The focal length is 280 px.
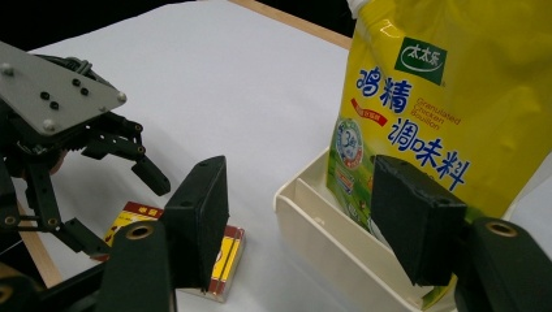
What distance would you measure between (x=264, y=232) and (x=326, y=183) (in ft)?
0.268

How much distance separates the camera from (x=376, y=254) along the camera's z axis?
8.46 inches

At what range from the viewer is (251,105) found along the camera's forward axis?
403 mm

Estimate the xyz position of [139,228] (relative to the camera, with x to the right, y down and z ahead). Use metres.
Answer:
(-0.032, 0.017, 0.066)

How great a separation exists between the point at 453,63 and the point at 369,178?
0.099 meters

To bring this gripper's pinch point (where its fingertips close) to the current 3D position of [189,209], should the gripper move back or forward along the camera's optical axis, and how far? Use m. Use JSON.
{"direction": "back", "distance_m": 0.045}

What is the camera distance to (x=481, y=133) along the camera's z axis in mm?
136

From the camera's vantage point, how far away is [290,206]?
19.6cm

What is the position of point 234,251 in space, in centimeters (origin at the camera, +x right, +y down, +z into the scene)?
(-3.4, 8.2, 24.1)

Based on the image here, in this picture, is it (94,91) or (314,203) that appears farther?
(314,203)

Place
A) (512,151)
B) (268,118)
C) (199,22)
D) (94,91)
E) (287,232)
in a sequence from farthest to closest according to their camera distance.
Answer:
(199,22) > (268,118) > (287,232) > (94,91) > (512,151)

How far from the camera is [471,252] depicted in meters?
0.065

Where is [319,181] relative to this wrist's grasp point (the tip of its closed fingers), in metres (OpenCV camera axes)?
(0.037, 0.020, 0.183)

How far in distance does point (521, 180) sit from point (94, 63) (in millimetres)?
566

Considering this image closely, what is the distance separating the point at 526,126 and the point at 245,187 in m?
0.243

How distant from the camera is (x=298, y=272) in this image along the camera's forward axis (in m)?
0.252

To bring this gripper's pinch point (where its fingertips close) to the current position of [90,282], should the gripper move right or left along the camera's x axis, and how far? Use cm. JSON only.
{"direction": "left", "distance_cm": 4.9}

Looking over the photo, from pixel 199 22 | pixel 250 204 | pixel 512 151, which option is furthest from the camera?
pixel 199 22

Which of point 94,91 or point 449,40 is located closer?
point 449,40

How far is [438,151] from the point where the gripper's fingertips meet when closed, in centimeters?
9.9

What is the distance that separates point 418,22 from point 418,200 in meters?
0.126

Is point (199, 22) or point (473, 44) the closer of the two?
point (473, 44)

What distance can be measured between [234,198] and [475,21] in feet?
0.807

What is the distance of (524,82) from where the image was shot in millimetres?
115

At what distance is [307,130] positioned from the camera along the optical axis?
0.371 metres

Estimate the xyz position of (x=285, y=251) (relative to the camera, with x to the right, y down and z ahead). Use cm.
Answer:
(1.0, 9.0, 26.5)

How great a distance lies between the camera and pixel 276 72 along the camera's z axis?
0.458 metres
